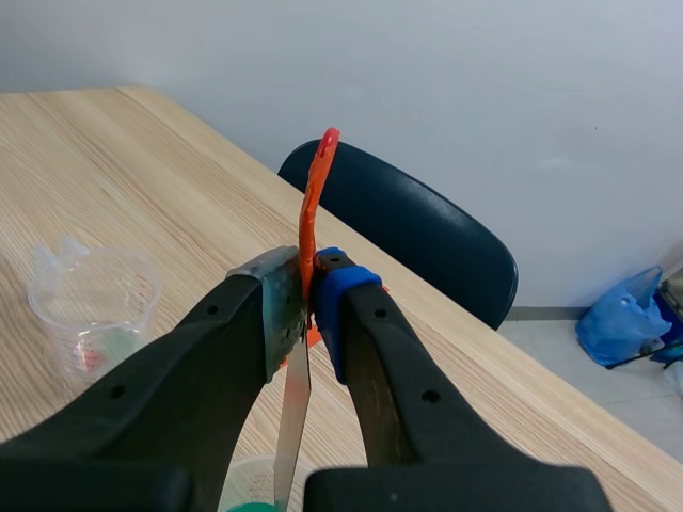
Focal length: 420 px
Prompt: camera to the green cup at <251, 490> distance pls
(in m) Just the number.
Response: 0.326

Prompt: how far away is the spot at pixel <568, 89> from the green cup at <251, 490>
(in m) Just the number.
Response: 1.148

Prompt: In this picture, how far from the camera is the spot at pixel <629, 133>? (in m) Just the number.
Response: 1.205

Prompt: Figure out whether the spot at pixel <625, 318> or the spot at pixel <17, 79> is nearer the camera.
Response: spot at pixel <17, 79>

Prompt: Give me the depth of the spot at pixel <578, 149>. (in m) Just the number.
Response: 1.206

Prompt: distance from camera to the spot at pixel <568, 89>? (in m) Just the number.
Response: 1.059

Prompt: how much behind the spot at pixel <12, 320> is the spot at pixel <450, 106>
(in m) Just the number.
Response: 0.640

